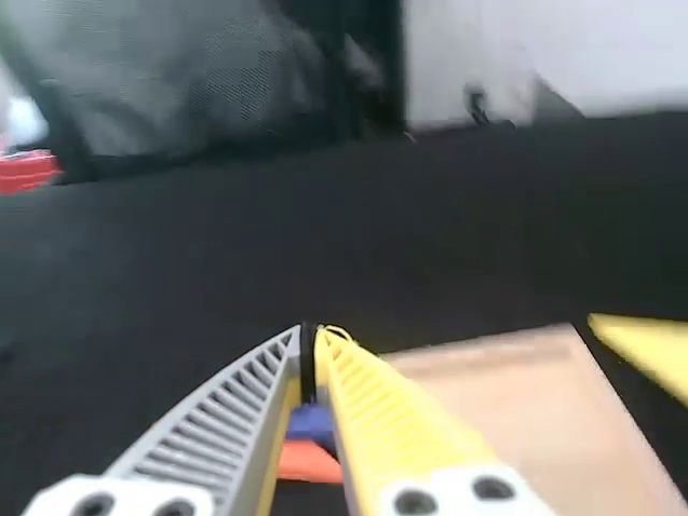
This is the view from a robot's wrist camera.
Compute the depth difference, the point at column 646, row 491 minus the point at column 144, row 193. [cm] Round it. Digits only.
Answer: -20
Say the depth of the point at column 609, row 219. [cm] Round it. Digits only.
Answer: 40
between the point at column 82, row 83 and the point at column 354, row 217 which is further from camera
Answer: point at column 82, row 83
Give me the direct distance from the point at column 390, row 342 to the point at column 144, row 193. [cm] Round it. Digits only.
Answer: 27
